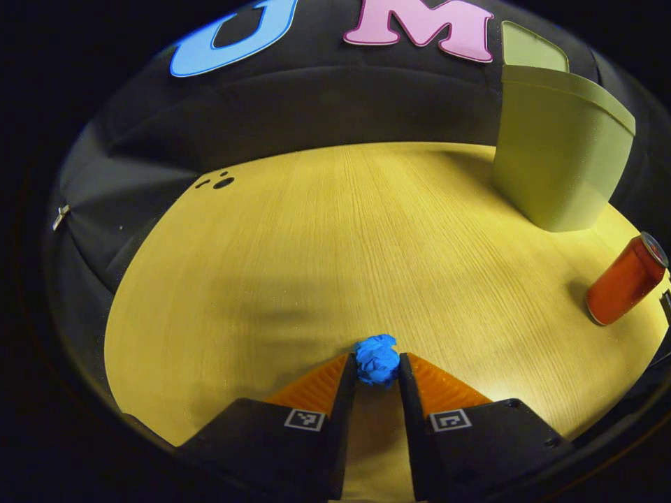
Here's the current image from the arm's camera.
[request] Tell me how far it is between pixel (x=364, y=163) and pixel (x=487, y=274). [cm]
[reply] Approx. 32.6 centimeters
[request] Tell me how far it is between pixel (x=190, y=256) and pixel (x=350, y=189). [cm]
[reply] Approx. 26.4 centimeters
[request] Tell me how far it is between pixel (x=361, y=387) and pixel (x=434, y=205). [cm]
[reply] Approx. 27.5 centimeters
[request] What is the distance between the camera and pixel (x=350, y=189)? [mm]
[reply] Approx. 337 millimeters
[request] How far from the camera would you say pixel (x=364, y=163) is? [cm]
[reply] Approx. 40.6 centimeters
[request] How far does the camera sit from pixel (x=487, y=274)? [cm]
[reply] Approx. 19.5 centimeters
